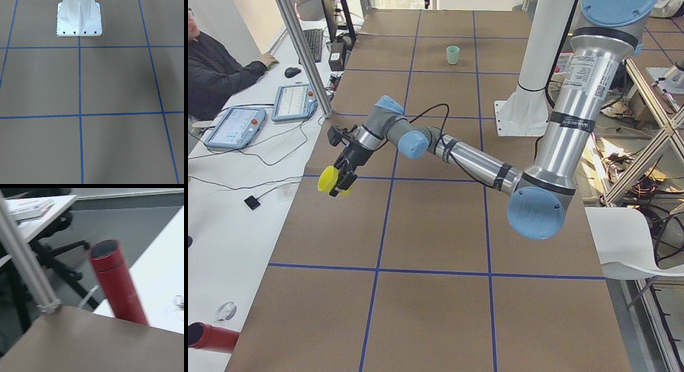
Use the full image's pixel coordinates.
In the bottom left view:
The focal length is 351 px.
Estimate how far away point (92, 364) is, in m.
0.61
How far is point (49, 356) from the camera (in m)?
0.66
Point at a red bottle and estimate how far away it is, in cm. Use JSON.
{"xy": [119, 282], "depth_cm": 61.7}
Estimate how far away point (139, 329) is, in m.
0.63
